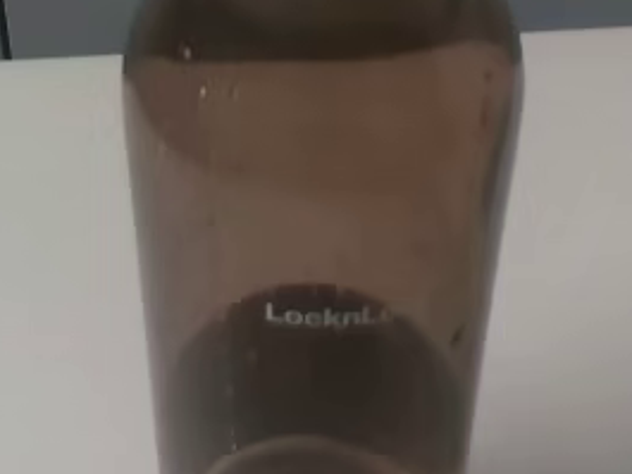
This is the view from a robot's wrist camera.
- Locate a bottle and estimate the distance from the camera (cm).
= [320, 234], 22.6cm
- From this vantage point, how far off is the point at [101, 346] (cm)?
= 39.9
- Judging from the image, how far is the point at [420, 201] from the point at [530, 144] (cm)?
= 25.2
